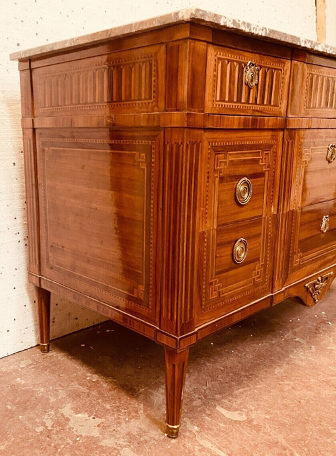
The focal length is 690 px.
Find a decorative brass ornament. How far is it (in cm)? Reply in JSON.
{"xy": [318, 286], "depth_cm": 199.6}
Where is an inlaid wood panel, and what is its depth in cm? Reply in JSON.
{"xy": [100, 214], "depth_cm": 169.1}
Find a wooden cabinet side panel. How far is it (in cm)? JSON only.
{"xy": [102, 84], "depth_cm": 161.4}
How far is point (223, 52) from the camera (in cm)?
150.0
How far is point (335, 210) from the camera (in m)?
2.02
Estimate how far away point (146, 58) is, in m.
1.50
